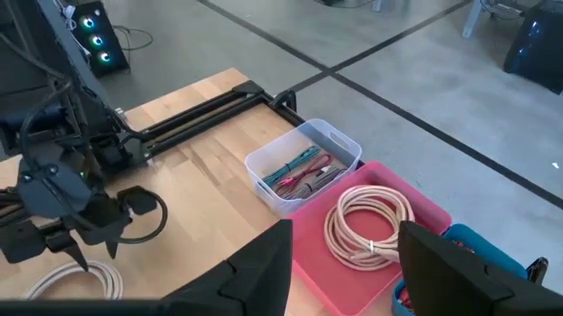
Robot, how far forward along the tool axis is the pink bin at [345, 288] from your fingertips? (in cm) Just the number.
33.4
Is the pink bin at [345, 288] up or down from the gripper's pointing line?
down
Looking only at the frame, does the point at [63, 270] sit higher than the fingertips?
no
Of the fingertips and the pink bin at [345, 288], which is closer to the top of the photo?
the fingertips
